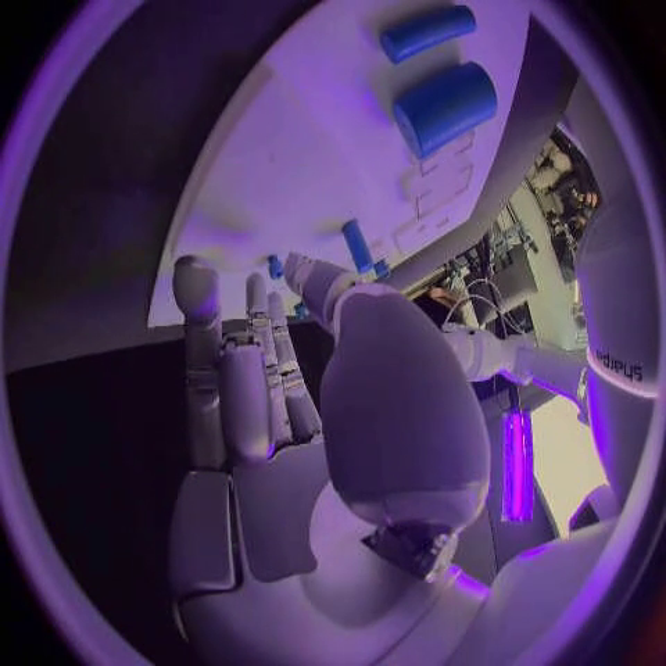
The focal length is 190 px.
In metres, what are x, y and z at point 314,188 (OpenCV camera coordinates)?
(-0.010, -0.085, 0.121)

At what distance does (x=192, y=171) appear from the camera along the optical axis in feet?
0.225

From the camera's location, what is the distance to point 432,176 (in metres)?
0.129

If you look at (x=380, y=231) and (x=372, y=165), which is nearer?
(x=372, y=165)

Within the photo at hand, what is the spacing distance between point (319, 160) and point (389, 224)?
135 mm

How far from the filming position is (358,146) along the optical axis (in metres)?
0.100

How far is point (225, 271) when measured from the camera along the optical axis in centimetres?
15.4

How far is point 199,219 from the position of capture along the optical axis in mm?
93

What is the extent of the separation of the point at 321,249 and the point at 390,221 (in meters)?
0.090

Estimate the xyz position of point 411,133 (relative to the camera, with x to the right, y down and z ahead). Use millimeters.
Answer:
(47, -90, 76)

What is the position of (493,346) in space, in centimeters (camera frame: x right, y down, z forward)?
(39.1, 2.6, 33.7)

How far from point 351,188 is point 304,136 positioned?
2.46 inches

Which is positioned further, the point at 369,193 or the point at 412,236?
the point at 412,236

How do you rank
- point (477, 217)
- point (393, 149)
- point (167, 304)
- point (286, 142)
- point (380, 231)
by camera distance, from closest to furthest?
point (286, 142)
point (393, 149)
point (167, 304)
point (380, 231)
point (477, 217)

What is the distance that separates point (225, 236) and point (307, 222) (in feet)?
0.228

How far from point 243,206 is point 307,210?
0.053 metres

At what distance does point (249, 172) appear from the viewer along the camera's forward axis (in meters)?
0.087

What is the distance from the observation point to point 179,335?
0.738 ft

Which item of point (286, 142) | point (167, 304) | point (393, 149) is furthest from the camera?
point (167, 304)

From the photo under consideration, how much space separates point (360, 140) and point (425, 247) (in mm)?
329

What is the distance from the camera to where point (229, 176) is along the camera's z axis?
0.269 ft

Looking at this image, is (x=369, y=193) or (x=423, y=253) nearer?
(x=369, y=193)

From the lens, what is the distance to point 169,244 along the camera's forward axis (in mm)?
95
